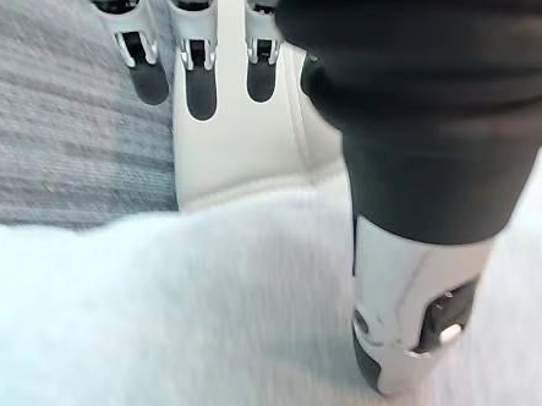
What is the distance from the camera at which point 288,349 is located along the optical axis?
0.089 meters

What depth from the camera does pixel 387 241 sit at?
68 mm

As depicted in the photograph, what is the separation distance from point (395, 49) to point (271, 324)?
6.8cm

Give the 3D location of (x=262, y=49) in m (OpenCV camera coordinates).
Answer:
(-0.004, -0.068, 0.160)

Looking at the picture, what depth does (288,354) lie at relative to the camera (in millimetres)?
88

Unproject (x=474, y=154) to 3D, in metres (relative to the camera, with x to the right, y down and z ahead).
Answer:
(0.029, -0.007, 0.055)

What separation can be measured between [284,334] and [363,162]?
49 mm

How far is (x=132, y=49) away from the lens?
0.484 feet

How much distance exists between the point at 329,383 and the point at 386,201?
48 mm

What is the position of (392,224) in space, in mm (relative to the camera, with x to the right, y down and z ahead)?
(21, 4, 65)

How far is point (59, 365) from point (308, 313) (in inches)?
2.19

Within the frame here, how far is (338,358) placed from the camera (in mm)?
90

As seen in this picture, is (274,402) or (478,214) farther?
(274,402)

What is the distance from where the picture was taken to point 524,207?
0.138 metres

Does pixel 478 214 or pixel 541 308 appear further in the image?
pixel 541 308

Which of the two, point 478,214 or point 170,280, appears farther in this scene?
point 170,280

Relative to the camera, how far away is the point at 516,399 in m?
0.113

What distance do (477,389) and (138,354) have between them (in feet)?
0.321

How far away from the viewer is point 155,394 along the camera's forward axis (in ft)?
0.259

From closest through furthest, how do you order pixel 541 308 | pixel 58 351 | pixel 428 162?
pixel 428 162
pixel 58 351
pixel 541 308

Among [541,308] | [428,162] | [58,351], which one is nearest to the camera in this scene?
[428,162]

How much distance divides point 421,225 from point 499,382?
0.083m

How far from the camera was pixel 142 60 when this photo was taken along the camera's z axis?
15.3 cm
